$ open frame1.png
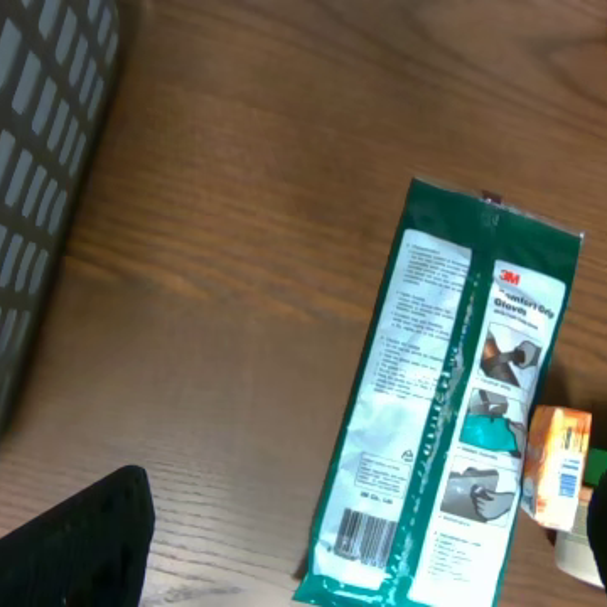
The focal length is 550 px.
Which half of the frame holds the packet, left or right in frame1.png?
right
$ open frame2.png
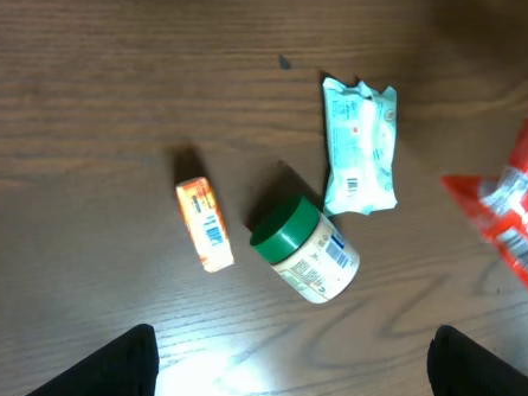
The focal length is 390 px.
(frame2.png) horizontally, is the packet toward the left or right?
right
